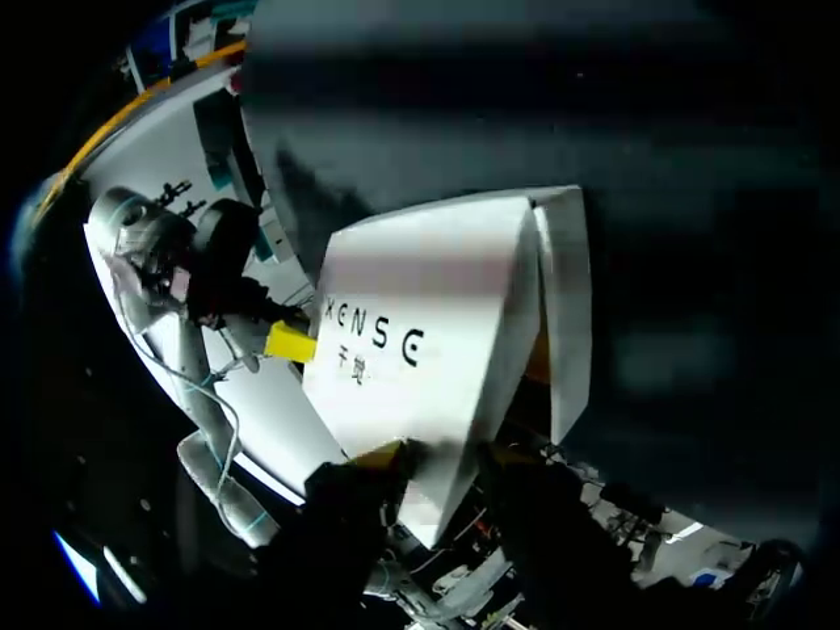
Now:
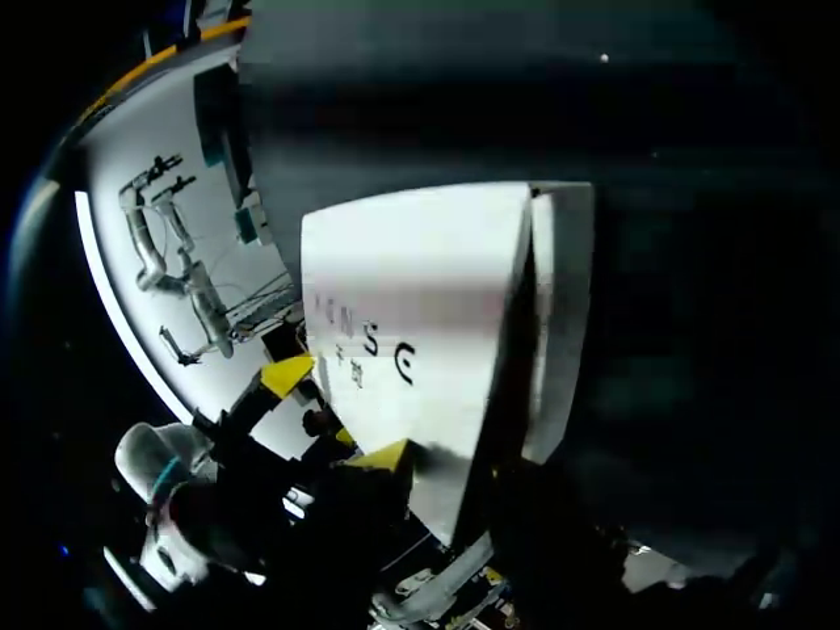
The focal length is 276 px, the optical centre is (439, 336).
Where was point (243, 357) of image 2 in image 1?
[272, 374]
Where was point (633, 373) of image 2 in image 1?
[643, 348]
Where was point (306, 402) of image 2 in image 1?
hidden
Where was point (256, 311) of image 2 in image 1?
hidden
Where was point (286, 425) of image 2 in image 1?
[316, 436]
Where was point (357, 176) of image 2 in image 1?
[381, 191]
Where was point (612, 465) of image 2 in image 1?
[635, 438]
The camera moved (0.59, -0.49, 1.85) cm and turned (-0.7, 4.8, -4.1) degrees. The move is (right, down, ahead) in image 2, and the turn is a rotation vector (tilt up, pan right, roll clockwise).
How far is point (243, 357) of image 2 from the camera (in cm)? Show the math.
Same point in image 1: (272, 374)
Lens distortion: too large to triangulate
Estimated depth ≈ 257.6 cm
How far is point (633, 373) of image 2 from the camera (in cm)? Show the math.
Same point in image 1: (643, 348)
Lens distortion: too large to triangulate
Estimated depth ≈ 9.6 cm
